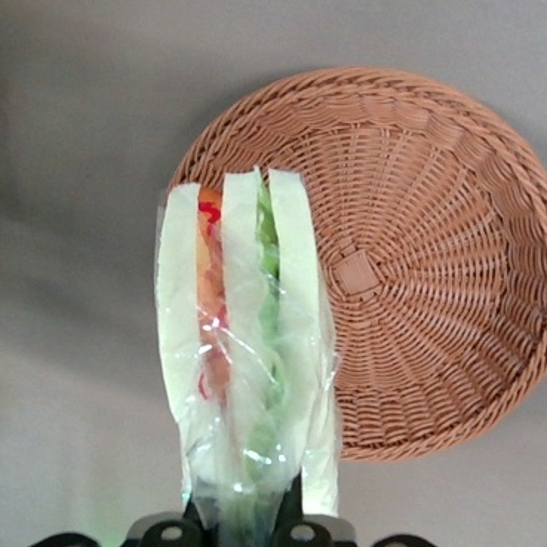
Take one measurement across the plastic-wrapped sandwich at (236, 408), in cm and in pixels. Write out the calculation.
True size ≈ 4.4 cm
Opposite edges: (174, 418), (333, 393)
Size in the image = √((333 - 174)² + (418 - 393)²) = 161 px
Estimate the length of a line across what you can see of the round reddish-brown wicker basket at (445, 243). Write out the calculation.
True size ≈ 27.5 cm
Opposite edges: (297, 76), (505, 412)
Size in the image = √((505 - 297)² + (412 - 76)²) = 395 px
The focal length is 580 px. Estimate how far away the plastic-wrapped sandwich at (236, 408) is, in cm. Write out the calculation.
Distance = focal length × true size / size in the image = 580 × 4.4 / 161 = 15.9 cm
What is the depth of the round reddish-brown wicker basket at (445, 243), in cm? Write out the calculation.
Distance = focal length × true size / size in the image = 580 × 27.5 / 395 = 40.4 cm
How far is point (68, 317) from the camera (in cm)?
54.2
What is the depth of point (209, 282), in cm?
17.2
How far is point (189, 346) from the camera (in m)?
0.16
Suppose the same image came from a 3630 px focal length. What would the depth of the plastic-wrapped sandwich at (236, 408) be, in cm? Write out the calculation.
Distance = focal length × true size / size in the image = 3630 × 4.4 / 161 = 99.2 cm
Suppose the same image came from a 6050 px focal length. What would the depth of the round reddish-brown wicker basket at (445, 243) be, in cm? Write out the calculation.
Distance = focal length × true size / size in the image = 6050 × 27.5 / 395 = 421.2 cm
